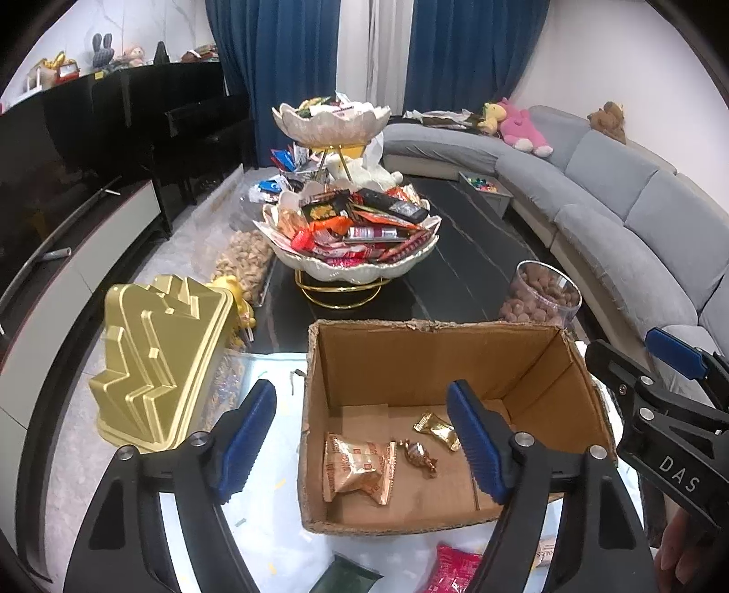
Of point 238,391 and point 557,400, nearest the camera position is point 557,400.
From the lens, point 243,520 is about 211 mm away.
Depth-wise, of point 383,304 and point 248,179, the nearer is point 383,304.
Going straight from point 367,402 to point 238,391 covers 156 mm.
